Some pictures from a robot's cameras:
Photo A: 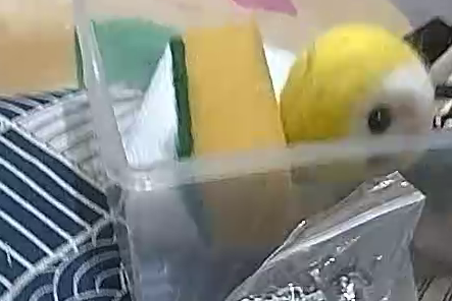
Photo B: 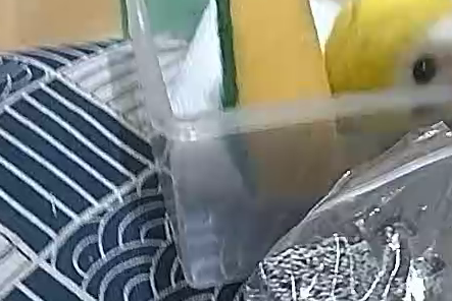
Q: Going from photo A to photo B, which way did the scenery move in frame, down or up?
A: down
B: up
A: B
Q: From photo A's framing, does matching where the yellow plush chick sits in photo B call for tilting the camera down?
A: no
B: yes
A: B
